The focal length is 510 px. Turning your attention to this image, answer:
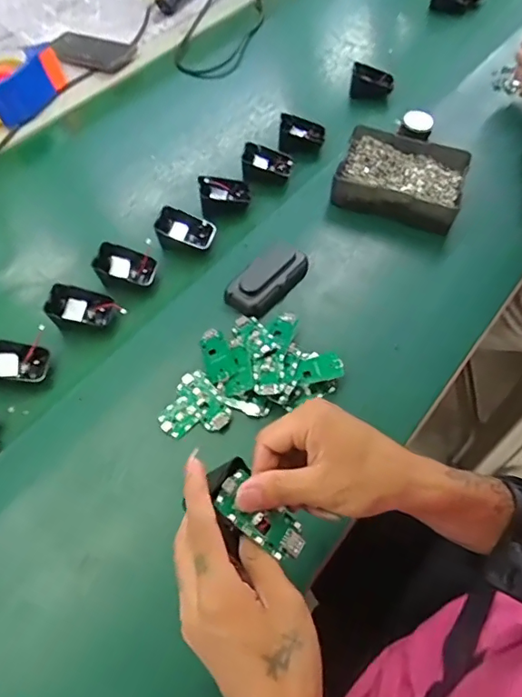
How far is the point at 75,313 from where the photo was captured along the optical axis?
1.855 ft

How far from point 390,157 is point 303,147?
0.411ft

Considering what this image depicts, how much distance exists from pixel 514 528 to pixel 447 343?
451mm

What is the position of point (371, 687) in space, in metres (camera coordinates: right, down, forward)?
(0.110, 0.336, 0.502)

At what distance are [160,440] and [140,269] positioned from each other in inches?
8.42

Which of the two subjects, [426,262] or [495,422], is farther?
[495,422]

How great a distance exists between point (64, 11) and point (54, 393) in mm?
793

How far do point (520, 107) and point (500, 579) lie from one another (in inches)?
29.81

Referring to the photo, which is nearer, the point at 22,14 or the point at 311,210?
the point at 311,210

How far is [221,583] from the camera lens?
0.288m

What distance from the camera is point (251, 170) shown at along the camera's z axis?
67.0 cm

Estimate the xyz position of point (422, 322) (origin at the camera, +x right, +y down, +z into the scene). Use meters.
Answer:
(0.240, -0.039, 0.753)

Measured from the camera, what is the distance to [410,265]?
2.224ft

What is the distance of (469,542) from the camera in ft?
1.206

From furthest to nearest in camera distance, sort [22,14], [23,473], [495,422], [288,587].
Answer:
[495,422] → [22,14] → [23,473] → [288,587]

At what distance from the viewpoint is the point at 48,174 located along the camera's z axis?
842 millimetres

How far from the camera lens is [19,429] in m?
0.511

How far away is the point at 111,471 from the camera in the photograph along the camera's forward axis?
472 mm

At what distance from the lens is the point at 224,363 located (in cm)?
52.9

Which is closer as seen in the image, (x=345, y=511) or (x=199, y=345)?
(x=345, y=511)

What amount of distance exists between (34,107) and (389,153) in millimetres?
547

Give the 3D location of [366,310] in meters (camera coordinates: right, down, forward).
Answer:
(0.155, -0.056, 0.743)

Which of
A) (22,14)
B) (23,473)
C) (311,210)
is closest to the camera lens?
(23,473)
